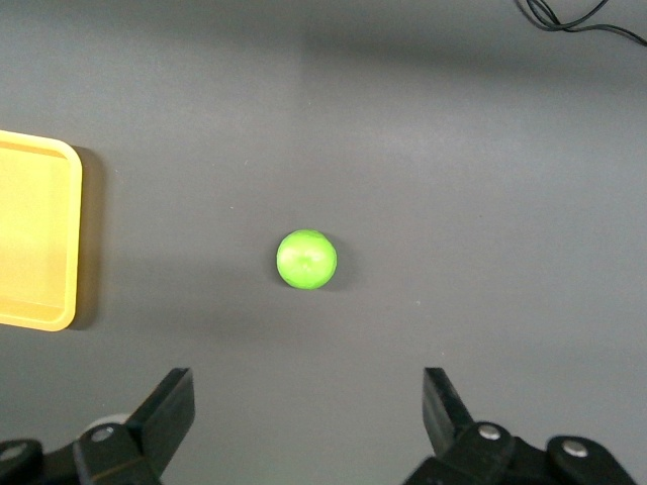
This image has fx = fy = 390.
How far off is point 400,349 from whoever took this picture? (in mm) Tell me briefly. Roughly 561 millimetres.
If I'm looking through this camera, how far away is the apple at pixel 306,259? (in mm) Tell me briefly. Somewhere near 471 millimetres.
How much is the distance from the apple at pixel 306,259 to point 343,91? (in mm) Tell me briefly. 223 millimetres or so.
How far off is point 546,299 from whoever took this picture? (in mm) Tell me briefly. 543 millimetres.
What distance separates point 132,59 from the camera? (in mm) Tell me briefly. Its depth is about 505 millimetres.
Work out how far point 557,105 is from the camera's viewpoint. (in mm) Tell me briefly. 499 millimetres from the camera.
